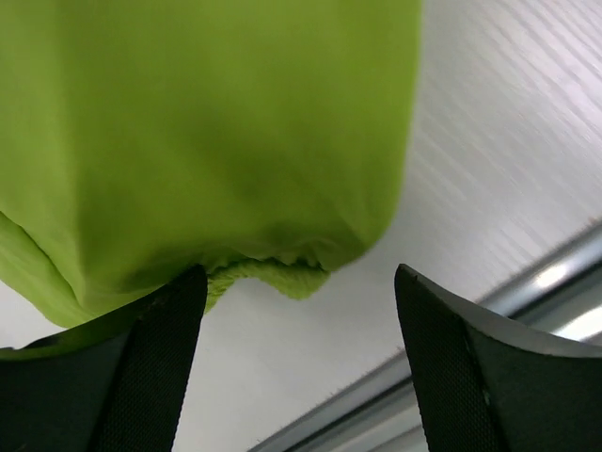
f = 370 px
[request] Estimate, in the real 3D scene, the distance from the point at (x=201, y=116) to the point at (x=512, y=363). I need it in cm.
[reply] Somewhere around 10.1 cm.
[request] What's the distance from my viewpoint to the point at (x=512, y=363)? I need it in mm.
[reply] Depth: 67 mm.
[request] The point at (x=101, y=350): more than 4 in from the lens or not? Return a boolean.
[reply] False
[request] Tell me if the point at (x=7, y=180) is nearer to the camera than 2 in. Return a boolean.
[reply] False
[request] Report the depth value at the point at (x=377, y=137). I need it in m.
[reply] About 0.136 m.
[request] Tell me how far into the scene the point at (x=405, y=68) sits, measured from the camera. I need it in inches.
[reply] I'd say 5.3 in.
